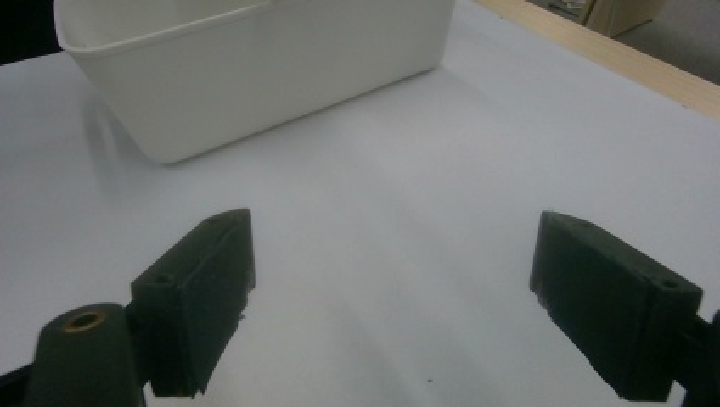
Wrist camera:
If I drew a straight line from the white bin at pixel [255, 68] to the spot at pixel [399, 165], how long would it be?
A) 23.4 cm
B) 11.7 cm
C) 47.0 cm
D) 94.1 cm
B

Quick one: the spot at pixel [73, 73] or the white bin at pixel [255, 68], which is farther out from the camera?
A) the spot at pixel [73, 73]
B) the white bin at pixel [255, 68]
A

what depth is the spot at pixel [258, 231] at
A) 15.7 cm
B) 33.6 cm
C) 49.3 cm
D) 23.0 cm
D

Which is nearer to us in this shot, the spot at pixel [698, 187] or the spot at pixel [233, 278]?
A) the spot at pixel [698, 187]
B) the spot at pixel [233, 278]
B

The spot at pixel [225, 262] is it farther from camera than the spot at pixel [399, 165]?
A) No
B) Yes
A

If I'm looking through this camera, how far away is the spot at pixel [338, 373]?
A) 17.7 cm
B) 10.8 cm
A

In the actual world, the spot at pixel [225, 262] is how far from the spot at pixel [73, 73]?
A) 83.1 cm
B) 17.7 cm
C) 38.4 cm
C

